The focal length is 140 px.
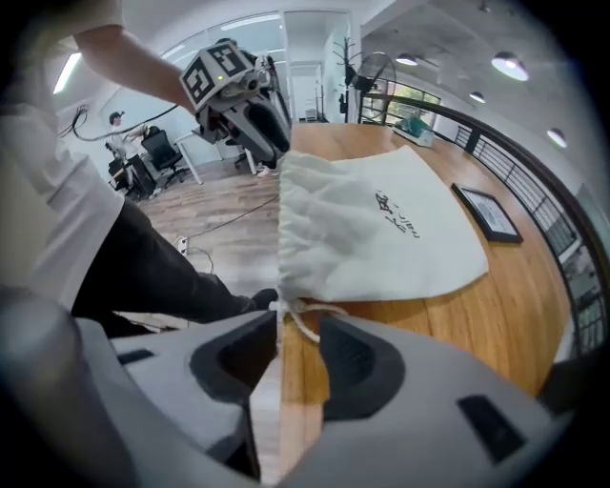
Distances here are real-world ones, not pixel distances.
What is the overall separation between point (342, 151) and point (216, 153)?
2.835 m

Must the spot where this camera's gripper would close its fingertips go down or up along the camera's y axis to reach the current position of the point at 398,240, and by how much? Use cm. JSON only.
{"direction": "up", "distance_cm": 5.6}

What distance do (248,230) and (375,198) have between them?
1197 millimetres

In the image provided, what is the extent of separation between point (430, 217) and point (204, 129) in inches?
14.92

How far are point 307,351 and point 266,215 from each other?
1.292 meters

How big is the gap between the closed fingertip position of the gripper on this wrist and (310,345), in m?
0.045

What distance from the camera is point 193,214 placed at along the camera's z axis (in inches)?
55.99

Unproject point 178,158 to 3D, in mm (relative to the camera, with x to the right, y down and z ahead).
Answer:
(-2026, -1442, 1789)

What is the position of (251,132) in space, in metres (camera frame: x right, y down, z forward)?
(-0.067, -0.158, 0.169)

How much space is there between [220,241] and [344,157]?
1.205m

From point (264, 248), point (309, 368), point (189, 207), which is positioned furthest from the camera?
point (189, 207)

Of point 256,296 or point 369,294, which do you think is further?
point 256,296

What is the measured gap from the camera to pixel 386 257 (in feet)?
0.420

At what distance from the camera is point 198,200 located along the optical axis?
156.9cm

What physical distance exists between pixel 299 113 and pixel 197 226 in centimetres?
481.6

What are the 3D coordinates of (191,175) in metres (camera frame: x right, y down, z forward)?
(-1.900, -1.204, 2.054)

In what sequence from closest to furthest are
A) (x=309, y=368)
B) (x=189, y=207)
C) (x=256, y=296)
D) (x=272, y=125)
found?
(x=309, y=368) < (x=272, y=125) < (x=256, y=296) < (x=189, y=207)

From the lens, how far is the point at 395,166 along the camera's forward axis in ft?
0.698

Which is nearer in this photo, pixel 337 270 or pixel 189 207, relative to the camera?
pixel 337 270

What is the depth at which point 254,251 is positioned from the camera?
110.9 cm

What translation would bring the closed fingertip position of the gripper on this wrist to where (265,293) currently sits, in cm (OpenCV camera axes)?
(-19.8, 25.7, 75.0)

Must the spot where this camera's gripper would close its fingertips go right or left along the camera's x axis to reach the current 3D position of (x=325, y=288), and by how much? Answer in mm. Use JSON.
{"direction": "right", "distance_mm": 30}

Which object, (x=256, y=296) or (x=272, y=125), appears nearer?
(x=272, y=125)

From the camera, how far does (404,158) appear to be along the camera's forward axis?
8.27 inches

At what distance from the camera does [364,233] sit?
0.138 m

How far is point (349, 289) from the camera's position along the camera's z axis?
115 millimetres

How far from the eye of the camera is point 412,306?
4.40 inches
